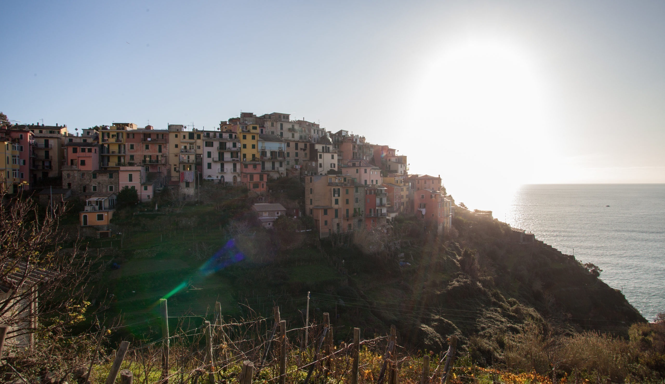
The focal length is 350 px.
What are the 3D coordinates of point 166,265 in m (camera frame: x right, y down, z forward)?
(-12.72, 5.62, 26.89)

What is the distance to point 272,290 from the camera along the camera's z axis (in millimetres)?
26797

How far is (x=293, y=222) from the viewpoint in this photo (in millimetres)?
34719

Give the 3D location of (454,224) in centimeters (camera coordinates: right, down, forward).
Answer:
(1802, 476, 5166)

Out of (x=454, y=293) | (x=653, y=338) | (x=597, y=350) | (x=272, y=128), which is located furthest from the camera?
(x=272, y=128)

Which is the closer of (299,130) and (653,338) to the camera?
(653,338)

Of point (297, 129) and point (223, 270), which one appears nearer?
point (223, 270)

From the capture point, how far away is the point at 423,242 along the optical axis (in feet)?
134

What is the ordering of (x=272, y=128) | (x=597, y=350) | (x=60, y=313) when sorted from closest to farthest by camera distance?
(x=60, y=313) < (x=597, y=350) < (x=272, y=128)

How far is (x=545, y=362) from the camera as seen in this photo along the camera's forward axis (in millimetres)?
18906

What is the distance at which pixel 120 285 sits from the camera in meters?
23.9

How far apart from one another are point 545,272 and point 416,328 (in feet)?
88.7

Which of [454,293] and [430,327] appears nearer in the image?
[430,327]

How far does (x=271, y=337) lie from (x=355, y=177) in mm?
36926

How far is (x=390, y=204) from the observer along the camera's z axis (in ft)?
144

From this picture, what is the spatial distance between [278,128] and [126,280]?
34440mm

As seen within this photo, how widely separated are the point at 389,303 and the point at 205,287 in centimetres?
1435

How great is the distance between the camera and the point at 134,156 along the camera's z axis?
41688 millimetres

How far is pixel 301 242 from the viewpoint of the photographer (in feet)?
111

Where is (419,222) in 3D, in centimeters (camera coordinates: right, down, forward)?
(1121, 390, 4531)

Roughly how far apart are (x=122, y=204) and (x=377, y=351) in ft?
105

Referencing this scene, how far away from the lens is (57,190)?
35281mm

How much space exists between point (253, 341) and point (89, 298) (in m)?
18.8
